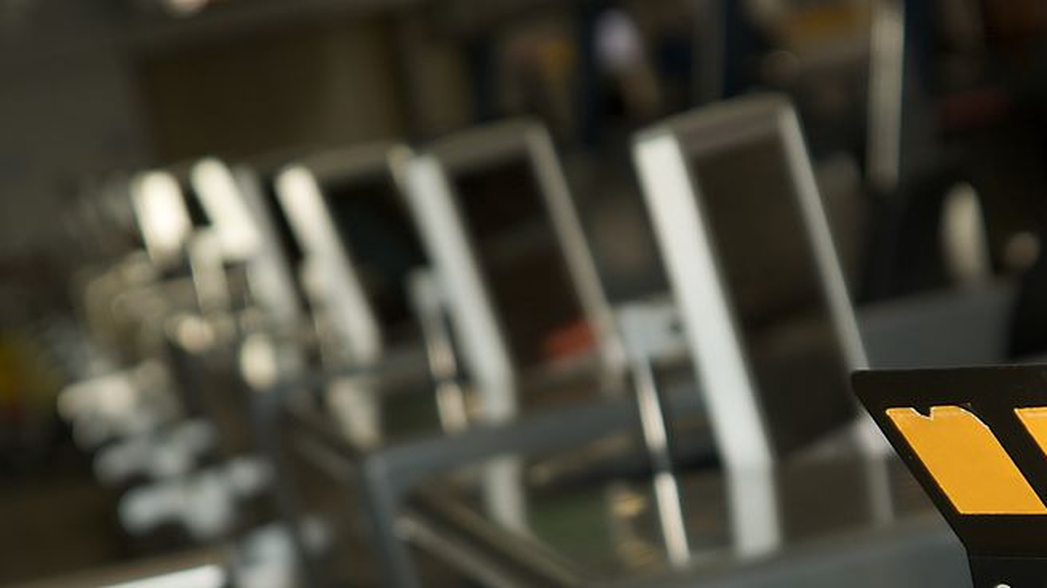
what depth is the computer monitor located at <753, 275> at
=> 258 centimetres
